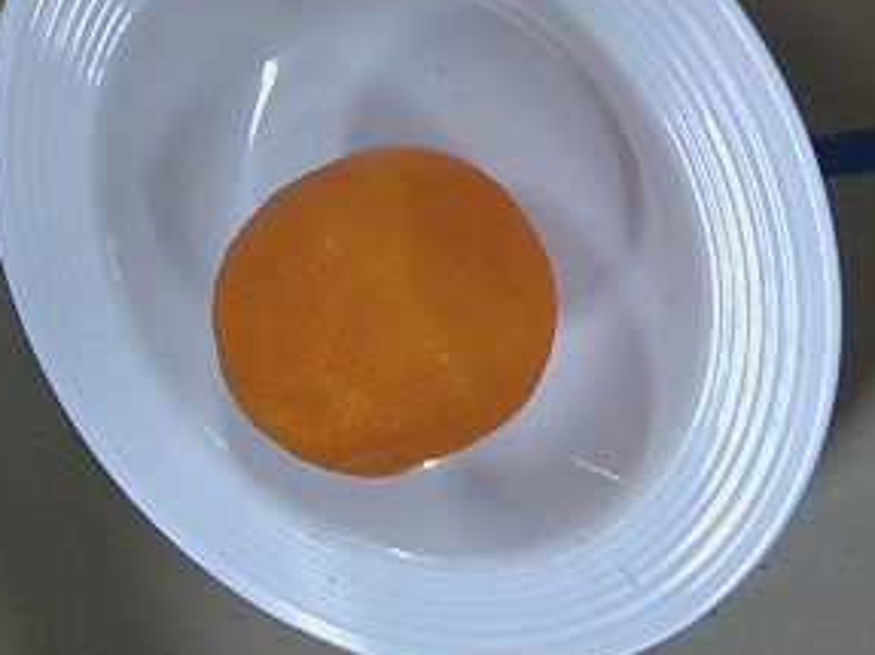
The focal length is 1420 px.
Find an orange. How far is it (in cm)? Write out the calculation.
Location: (385, 300)
Edge pixels: (228, 389), (537, 235)
Size in the image = √((537 − 228)² + (389 − 235)²) = 345 px
Physical size ≈ 7.6 cm
Distance from the camera = focal length × physical size ÷ size in the image = 1420 × 7.6 ÷ 345 = 31.3 cm
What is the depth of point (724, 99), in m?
0.278
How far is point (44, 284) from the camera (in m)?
0.377
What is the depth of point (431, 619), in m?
0.365
